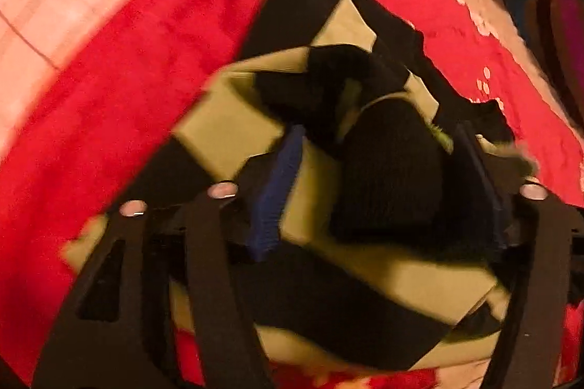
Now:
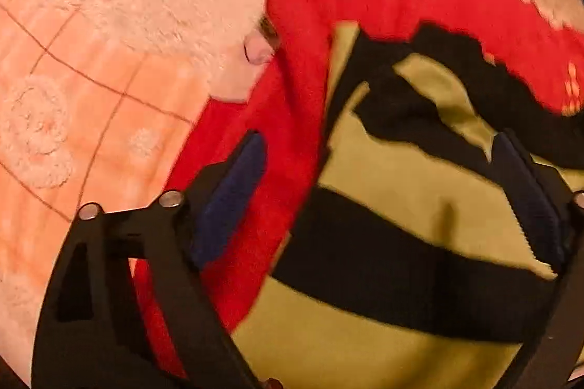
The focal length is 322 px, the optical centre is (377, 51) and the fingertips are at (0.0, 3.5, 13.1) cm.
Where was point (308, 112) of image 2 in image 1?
[244, 1]
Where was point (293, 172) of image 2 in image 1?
[217, 41]
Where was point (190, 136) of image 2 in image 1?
out of view
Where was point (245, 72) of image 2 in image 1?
out of view
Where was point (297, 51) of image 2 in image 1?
out of view
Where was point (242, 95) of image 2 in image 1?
out of view
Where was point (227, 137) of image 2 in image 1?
out of view
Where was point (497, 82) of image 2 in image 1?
[410, 48]
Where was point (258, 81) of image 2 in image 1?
out of view
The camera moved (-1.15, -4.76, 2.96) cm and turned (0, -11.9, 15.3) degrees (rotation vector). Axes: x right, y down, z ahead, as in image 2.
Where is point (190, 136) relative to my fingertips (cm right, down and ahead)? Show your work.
Match in image 1: out of view, so can't triangulate
Depth ~ 14.0 cm
Right of the camera ~ -9.5 cm
Down from the camera ~ 4.4 cm
Offset = (right, down, depth) - fingertips = (-9.5, 4.4, 14.0) - (0.0, 3.5, 13.1) = (-9.5, 0.9, 0.9) cm
Would the fingertips close on that exact spot? no
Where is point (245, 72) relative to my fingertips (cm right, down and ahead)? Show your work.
Match in image 1: out of view, so can't triangulate
Depth ~ 17.7 cm
Right of the camera ~ -7.7 cm
Down from the camera ~ 1.3 cm
Offset = (right, down, depth) - fingertips = (-7.7, 1.3, 17.7) - (0.0, 3.5, 13.1) = (-7.7, -2.2, 4.6) cm
Would the fingertips close on that exact spot? no
